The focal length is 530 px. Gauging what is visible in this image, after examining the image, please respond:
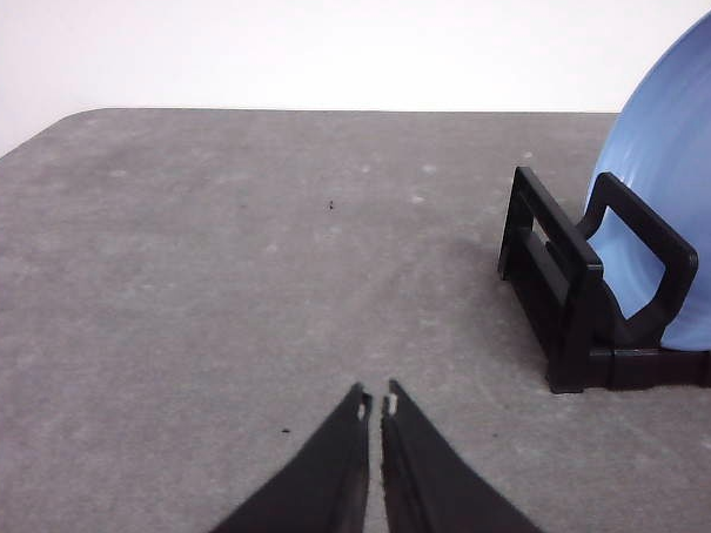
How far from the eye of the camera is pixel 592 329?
257 mm

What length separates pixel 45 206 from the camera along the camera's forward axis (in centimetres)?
47.5

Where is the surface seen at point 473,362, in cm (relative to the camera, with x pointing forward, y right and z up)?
(29.9, 6.6, -5.4)

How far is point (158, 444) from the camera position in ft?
0.840

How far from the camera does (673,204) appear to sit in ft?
1.068

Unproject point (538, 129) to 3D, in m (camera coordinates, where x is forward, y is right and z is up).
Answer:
(0.633, 0.219, 0.164)

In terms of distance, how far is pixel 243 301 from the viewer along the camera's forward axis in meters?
0.352

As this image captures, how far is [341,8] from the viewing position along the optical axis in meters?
0.649

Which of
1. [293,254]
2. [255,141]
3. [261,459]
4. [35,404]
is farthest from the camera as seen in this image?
[255,141]

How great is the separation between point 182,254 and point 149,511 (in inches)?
8.41

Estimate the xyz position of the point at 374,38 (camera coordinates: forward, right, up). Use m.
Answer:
(0.663, 0.023, 0.283)

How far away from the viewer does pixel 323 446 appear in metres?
0.092

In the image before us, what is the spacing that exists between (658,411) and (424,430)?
22.3 centimetres

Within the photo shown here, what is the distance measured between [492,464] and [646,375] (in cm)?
10.1

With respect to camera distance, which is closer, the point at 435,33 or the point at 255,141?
the point at 255,141

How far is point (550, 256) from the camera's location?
31.7cm

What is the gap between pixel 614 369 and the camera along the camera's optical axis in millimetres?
272

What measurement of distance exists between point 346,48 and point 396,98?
0.287 ft

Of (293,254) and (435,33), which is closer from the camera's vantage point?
(293,254)

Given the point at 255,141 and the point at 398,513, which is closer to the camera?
the point at 398,513

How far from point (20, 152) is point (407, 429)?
63.3 centimetres

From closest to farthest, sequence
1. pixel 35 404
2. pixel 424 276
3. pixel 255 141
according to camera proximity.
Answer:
pixel 35 404
pixel 424 276
pixel 255 141

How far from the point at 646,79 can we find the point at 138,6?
0.583m
